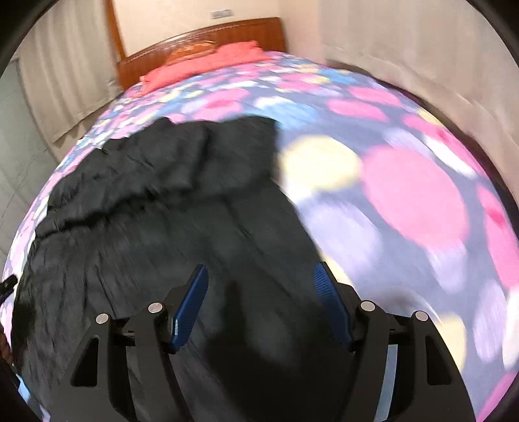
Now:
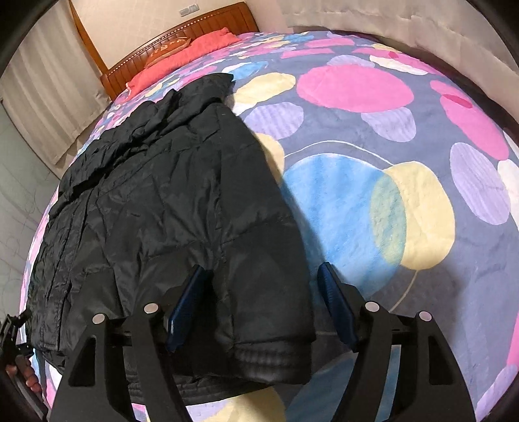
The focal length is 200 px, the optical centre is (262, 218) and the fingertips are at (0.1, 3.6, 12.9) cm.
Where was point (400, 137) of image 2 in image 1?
[453, 285]
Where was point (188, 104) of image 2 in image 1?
[228, 167]
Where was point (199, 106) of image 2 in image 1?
[244, 178]
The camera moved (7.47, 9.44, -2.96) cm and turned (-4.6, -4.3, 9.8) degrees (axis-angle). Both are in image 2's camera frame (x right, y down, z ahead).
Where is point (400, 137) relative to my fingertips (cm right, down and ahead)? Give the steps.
Same point in image 1: (453, 285)
Lens distortion: too large to triangulate
Depth by eye ~ 13.5 cm
Right of the camera ~ 12.2 cm
Down from the camera ~ -7.2 cm
From the fingertips = (right, down, depth) - fingertips = (12.2, -7.2, 13.5) - (0.1, 3.6, 12.9) = (12.1, -10.8, 0.6) cm
Between the fingers? no
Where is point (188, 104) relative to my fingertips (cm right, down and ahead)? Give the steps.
Same point in image 1: (228, 167)
Lens distortion: too large to triangulate
Depth by eye ~ 24.2 cm
Right of the camera ~ -10.9 cm
Down from the camera ~ -16.6 cm
From the fingertips = (right, down, depth) - fingertips = (-10.9, -16.6, 24.2) - (0.1, 3.6, 12.9) = (-11.0, -20.2, 11.3) cm
Between the fingers? no
